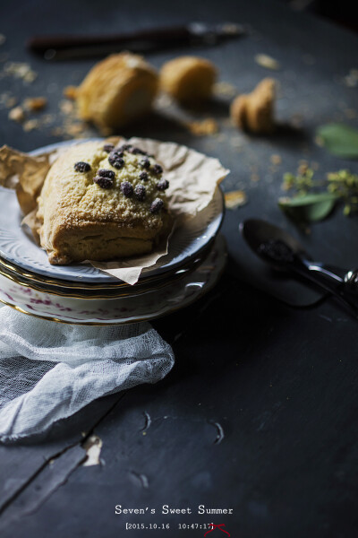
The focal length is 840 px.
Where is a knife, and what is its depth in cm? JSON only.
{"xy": [132, 40], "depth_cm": 78.1}
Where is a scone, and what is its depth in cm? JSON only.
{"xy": [101, 203], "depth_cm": 51.1}
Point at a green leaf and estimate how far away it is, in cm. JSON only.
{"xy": [309, 206], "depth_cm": 61.6}
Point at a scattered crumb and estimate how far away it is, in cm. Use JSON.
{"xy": [255, 108], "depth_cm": 68.4}
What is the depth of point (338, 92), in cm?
74.7
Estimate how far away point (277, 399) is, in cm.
49.2
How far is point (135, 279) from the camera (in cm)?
49.1
